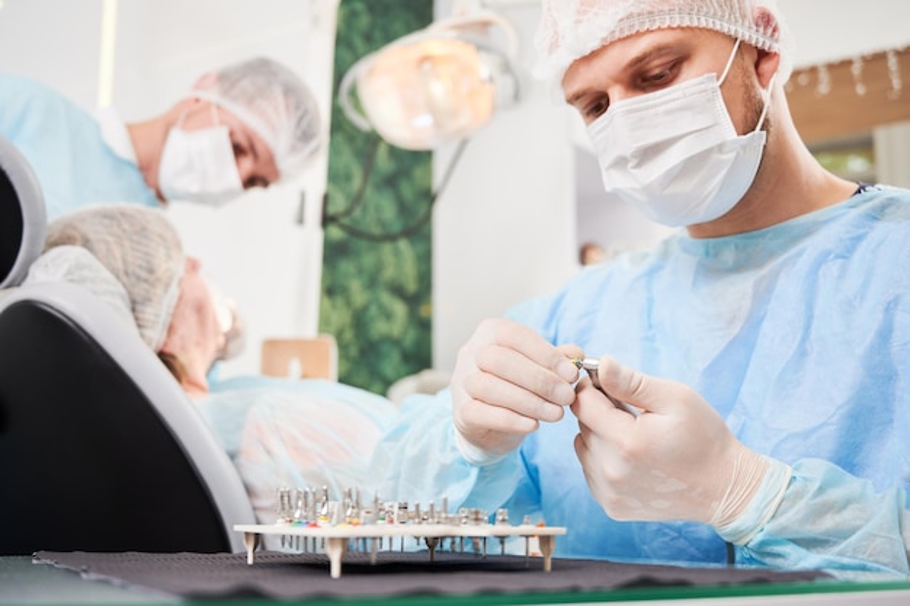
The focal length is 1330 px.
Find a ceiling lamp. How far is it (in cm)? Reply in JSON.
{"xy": [433, 82], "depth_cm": 188.1}
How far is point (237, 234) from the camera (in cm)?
181.8
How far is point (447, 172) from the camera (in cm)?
223.1
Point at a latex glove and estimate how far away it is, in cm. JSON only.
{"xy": [662, 451], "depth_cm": 114.0}
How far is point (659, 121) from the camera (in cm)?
133.2
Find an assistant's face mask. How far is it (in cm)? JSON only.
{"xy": [678, 151], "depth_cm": 133.3}
